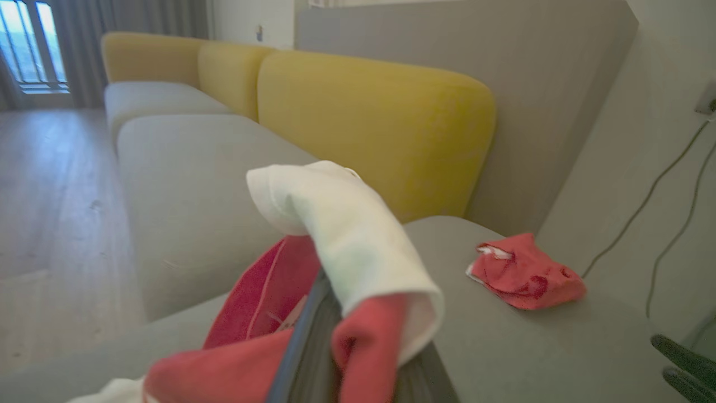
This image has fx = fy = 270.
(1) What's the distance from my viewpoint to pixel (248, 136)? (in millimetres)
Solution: 1037
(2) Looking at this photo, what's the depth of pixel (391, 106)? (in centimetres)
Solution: 74
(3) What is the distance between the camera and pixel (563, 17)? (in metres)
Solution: 0.64
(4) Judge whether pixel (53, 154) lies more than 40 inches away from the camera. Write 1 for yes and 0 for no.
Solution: 1
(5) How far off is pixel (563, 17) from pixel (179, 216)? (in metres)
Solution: 1.00
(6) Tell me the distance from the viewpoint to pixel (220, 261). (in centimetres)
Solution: 48
